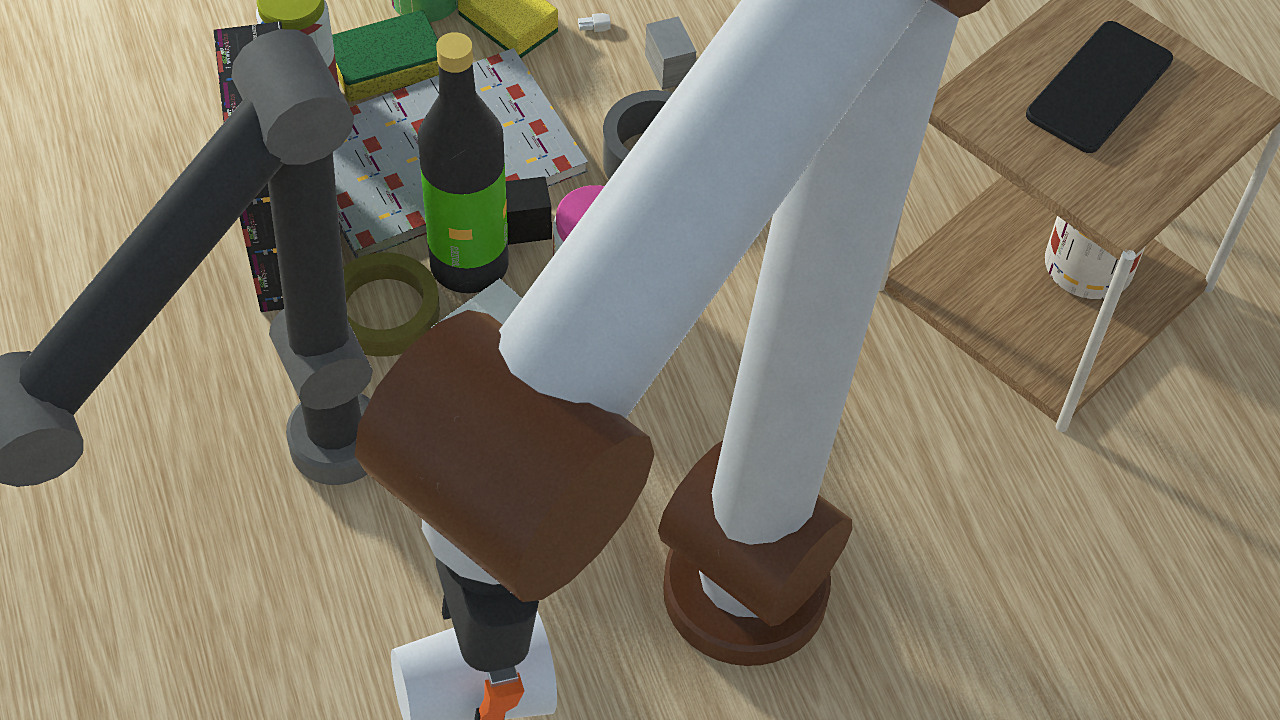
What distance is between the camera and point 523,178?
6.348 feet

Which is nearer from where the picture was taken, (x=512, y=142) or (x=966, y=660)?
(x=966, y=660)

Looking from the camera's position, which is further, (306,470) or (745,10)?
(306,470)

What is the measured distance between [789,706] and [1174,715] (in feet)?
1.064

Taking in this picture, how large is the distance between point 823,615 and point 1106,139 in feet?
1.538

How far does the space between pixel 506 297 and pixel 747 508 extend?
42.4 centimetres

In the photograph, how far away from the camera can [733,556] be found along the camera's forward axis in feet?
5.132

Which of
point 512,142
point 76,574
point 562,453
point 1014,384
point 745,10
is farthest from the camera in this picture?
point 512,142

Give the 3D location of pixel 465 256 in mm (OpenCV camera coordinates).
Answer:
(-162, -96, 1826)

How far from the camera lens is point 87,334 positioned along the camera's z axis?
1.366 meters

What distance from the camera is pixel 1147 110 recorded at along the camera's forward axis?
168.1 centimetres

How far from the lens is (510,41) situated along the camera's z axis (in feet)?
6.660

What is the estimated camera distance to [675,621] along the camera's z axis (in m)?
1.671

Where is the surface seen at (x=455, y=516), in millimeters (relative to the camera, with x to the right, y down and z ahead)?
(-95, 81, 1011)

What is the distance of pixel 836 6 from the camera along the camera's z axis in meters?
1.045

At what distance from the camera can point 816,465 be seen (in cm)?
148.3

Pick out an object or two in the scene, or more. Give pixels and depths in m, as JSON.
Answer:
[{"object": "bottle", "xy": [463, 177], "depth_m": 1.731}]

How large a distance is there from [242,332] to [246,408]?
85 mm
